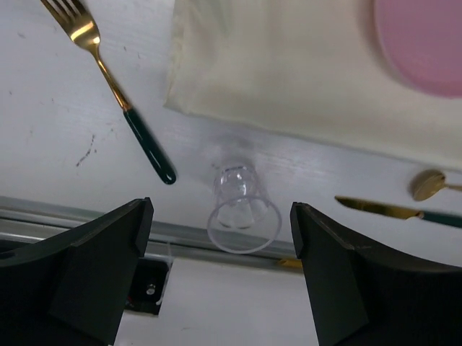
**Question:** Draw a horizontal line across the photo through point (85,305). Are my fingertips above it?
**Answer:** Yes.

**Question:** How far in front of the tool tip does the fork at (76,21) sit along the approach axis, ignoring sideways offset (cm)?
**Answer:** Estimated 14.2 centimetres.

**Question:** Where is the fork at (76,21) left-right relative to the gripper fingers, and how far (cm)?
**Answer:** My estimate is 11.2 centimetres left.

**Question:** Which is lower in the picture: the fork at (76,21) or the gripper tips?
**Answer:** In the picture, the gripper tips appear lower than the fork at (76,21).

